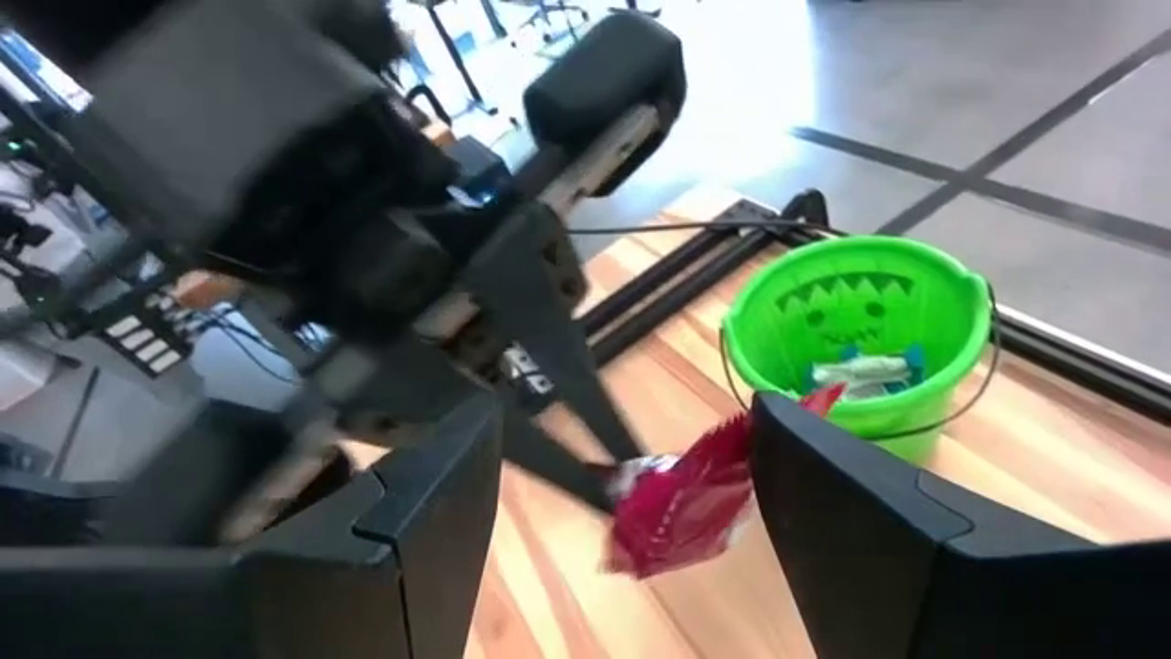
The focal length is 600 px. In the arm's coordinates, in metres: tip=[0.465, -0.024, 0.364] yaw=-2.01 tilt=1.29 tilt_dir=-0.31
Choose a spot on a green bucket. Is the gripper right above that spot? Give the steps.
Green bucket: at (871, 293)
Going straight down, the gripper lands: below the image
Gap right in the image ≈ 0.121 m
Gap up in the image ≈ 0.313 m
Image right, in the arm's axes = (cos(yaw), sin(yaw)) = (cos(-2.01), sin(-2.01)) = (-0.425, -0.905)
Image up, in the arm's axes = (-sin(yaw), cos(yaw)) = (0.905, -0.425)
Move = gap right * image right + gap up * image up = 0.121 * (-0.425, -0.905) + 0.313 * (0.905, -0.425) = (0.232, -0.243) m
Goal = tip + move = (0.465, -0.024) + (0.232, -0.243) = (0.697, -0.267) m
Distance to move = sqrt(0.232^2 + (-0.243)^2) = 0.336 m
Lined up (within 0.02 m)? 0.336 >= 0.02, so no
